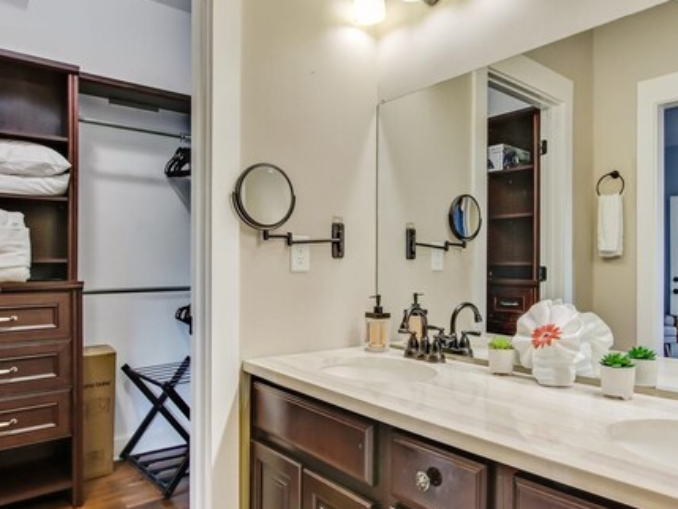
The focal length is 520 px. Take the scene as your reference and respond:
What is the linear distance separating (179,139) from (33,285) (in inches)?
47.7

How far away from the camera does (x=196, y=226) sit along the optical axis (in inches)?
66.4

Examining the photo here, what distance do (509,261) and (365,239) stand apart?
602mm

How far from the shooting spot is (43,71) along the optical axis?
101 inches

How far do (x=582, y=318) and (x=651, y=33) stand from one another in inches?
30.2

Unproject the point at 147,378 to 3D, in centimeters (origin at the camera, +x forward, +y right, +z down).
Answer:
(264, -95, 62)

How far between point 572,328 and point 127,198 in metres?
2.48

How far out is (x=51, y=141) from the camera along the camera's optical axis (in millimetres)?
2454

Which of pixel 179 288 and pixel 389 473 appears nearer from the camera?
pixel 389 473

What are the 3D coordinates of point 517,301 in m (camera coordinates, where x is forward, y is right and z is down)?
(1.64, 0.58, 0.15)

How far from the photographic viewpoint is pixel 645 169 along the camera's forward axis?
131cm

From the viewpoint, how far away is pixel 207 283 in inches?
65.4

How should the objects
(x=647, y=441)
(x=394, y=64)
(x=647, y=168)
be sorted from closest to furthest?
(x=647, y=441) < (x=647, y=168) < (x=394, y=64)

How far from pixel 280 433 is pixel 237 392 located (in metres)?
0.24

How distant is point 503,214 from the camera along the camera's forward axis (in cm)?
169

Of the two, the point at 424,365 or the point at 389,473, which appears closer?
the point at 389,473

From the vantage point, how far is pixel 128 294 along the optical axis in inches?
117

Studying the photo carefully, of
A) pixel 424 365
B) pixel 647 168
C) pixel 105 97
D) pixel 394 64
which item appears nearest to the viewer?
pixel 647 168

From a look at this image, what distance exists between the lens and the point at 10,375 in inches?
90.0

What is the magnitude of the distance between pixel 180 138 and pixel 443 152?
1.80m

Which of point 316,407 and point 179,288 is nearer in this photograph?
point 316,407

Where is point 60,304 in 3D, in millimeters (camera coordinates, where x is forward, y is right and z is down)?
(2362, -1227, 221)

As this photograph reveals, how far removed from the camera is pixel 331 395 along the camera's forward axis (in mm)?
1324
